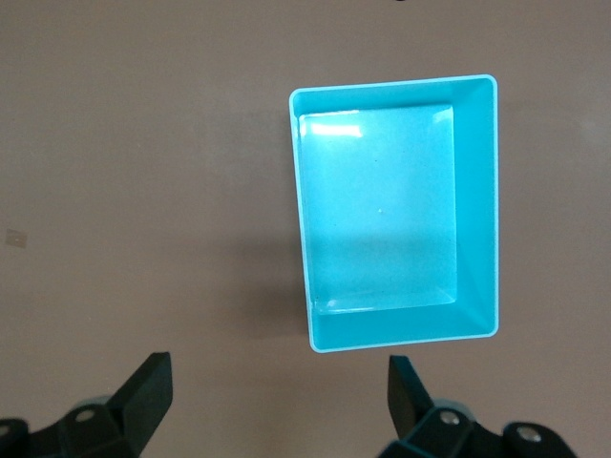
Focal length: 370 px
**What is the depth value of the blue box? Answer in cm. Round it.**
Around 53 centimetres.

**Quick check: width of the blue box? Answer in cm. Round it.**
Probably around 26 centimetres.

